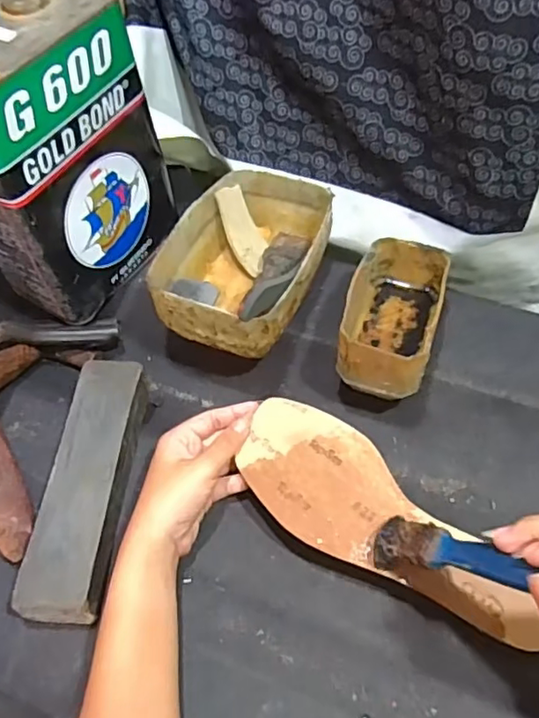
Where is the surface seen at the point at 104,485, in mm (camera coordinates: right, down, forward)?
(-119, 92, 430)

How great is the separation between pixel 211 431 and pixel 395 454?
16.1 centimetres

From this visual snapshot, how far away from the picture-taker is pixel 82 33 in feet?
1.367

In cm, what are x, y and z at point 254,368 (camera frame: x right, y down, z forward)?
(-1.3, 0.9, 54.9)

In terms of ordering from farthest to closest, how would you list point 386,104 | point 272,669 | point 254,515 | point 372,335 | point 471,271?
point 471,271, point 386,104, point 372,335, point 254,515, point 272,669

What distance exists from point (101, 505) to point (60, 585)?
57 mm

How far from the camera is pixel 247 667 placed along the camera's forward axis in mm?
389

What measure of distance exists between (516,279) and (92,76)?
54.7 cm

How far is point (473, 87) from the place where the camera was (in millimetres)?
543

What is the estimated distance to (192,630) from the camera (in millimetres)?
404

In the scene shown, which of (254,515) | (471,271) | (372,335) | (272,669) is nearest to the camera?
(272,669)

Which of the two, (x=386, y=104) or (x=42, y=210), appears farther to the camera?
(x=386, y=104)

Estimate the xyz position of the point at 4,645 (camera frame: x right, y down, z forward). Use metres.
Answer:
(-0.178, 0.193, 0.404)

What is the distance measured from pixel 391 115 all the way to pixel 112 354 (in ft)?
1.273

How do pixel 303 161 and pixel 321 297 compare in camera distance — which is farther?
pixel 303 161

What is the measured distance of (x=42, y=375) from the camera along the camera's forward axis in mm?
550

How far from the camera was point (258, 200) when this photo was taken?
59.3 cm

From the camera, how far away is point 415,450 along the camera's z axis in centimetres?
50.0

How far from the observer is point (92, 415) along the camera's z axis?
1.530 feet

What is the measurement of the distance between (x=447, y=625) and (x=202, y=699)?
0.164 meters

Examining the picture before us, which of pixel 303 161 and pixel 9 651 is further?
pixel 303 161

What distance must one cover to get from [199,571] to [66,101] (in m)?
0.353

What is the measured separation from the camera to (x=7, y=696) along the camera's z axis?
387 millimetres
